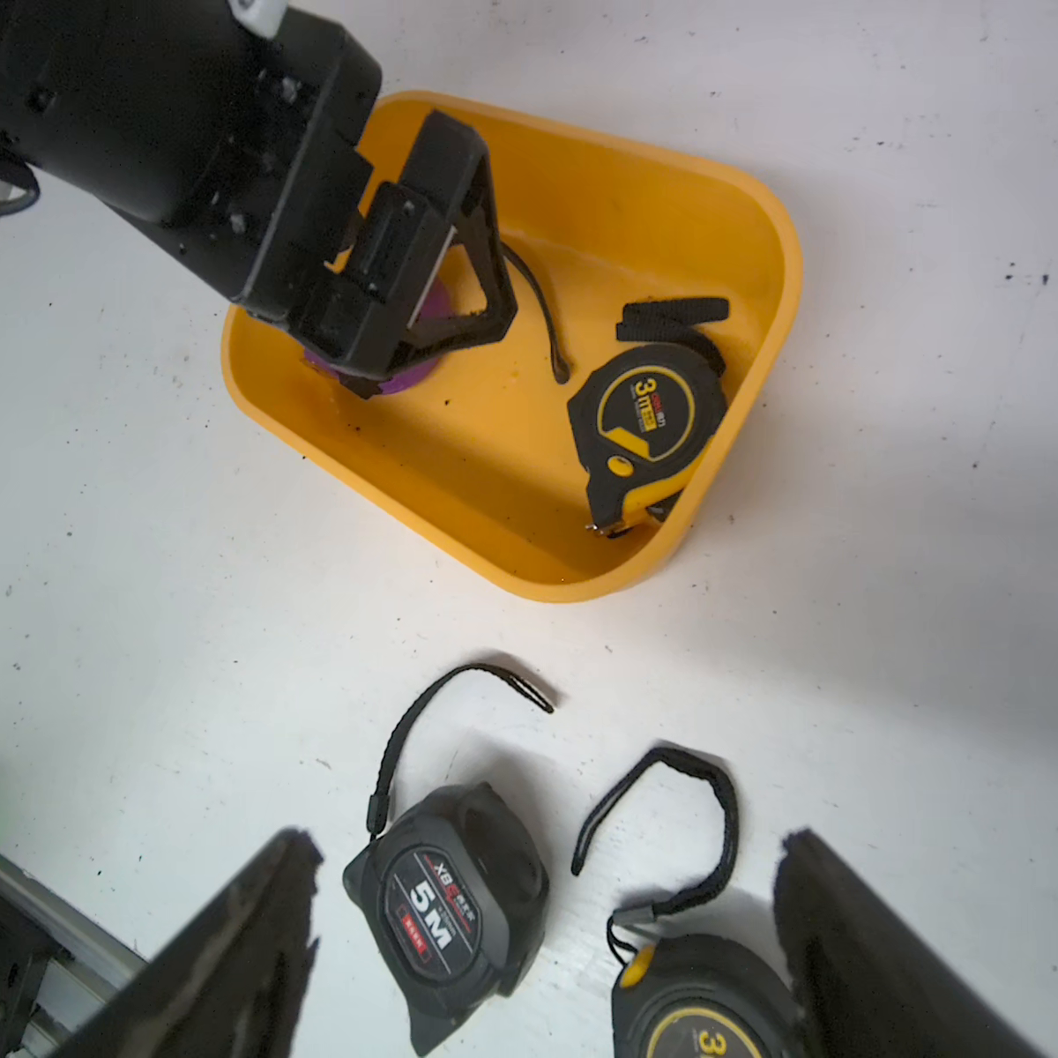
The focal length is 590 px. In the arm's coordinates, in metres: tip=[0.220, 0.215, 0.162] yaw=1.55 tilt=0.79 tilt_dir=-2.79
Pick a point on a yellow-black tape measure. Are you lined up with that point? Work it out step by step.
Yellow-black tape measure: pixel (697, 1010)
Going straight down, the gripper lands at: (668, 765)
Gap right in the picture ≈ 0.010 m
Gap up in the picture ≈ -0.063 m
Picture right, in the arm's axes = (cos(yaw), sin(yaw)) = (cos(1.55), sin(1.55)) = (0.021, 1.000)
Picture up, in the arm's axes = (-sin(yaw), cos(yaw)) = (-1.000, 0.021)
Move = gap right · picture right + gap up · picture up = 0.010 · (0.021, 1.000) + (-0.063) · (-1.000, 0.021) = (0.063, 0.009) m
Target = tip + move = (0.220, 0.215) + (0.063, 0.009) = (0.283, 0.224) m
Length of the move = √(0.063² + 0.009²) = 0.064 m
Lined up (within 0.02 m)? 0.064 ≥ 0.02, so no
